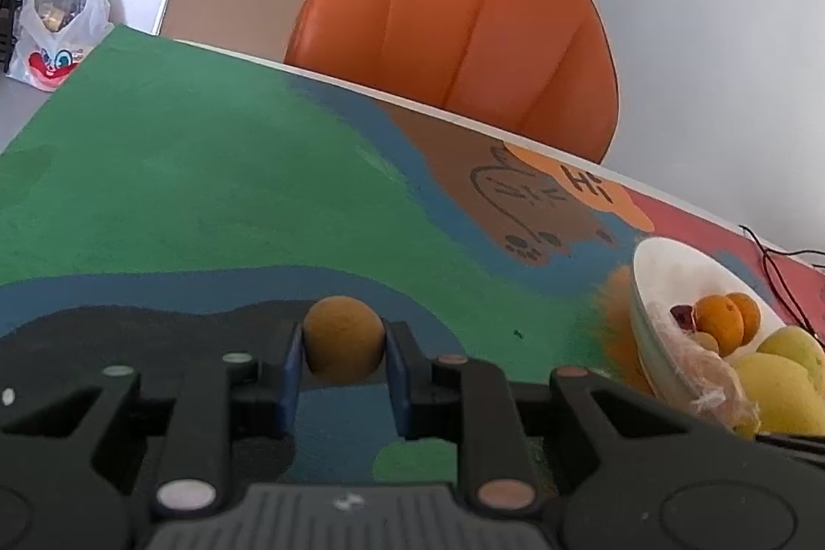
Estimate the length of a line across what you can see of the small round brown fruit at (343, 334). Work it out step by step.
Physical size ≈ 2.2 cm
Endpoints: (343, 297), (343, 384)
Size in the image = 384 - 297 = 87 px
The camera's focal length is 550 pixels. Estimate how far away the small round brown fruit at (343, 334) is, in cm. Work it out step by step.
Distance = focal length × physical size / size in the image = 550 × 2.2 / 87 = 13.9 cm
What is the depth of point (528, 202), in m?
0.392
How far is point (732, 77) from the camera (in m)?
1.089
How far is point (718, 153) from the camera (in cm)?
110.4
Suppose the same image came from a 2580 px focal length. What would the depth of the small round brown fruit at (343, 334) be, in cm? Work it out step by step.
Distance = focal length × physical size / size in the image = 2580 × 2.2 / 87 = 65.2 cm
